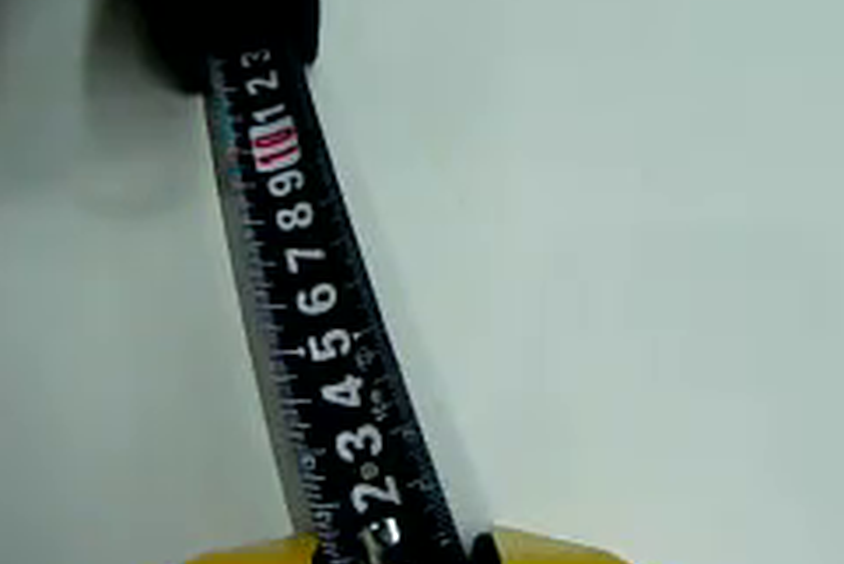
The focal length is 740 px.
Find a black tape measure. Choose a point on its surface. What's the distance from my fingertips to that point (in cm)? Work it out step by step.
Where the fingertips would meet: pixel (404, 525), depth ≈ 12.5 cm
Black tape measure: pixel (334, 394), depth ≈ 13.0 cm
Forward = object depth - fingertip depth = 13.0 - 12.5 = 0.5 cm
Right of the fingertips ≈ -1.3 cm
Down from the fingertips ≈ -2.4 cm
Straight-line distance = √(forward² + right² + down²) = √(0.5² + (-1.3)² + (-2.4)²) = 2.8 cm
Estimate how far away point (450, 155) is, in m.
0.176
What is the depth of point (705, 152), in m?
0.173
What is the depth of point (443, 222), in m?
0.166
